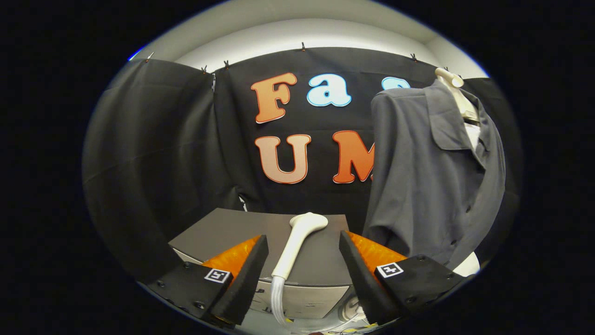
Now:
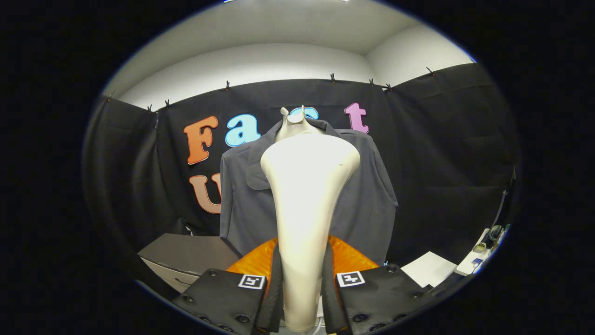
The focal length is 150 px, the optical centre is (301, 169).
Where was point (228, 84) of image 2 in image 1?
[304, 46]
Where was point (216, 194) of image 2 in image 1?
[290, 160]
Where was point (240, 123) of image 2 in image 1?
[325, 82]
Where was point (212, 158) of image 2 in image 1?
[289, 117]
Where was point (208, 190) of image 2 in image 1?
[279, 155]
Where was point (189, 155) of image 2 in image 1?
[258, 112]
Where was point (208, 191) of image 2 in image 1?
[279, 156]
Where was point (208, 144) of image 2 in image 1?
[284, 101]
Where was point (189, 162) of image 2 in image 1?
[258, 120]
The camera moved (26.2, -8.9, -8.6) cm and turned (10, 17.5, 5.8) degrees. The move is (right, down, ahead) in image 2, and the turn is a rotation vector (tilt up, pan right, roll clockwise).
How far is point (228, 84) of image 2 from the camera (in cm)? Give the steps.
In image 1: (304, 46)
Lens distortion: too large to triangulate
Depth ~ 85.1 cm
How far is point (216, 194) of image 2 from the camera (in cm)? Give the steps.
In image 1: (290, 160)
Lens distortion: too large to triangulate
Depth ~ 92.9 cm
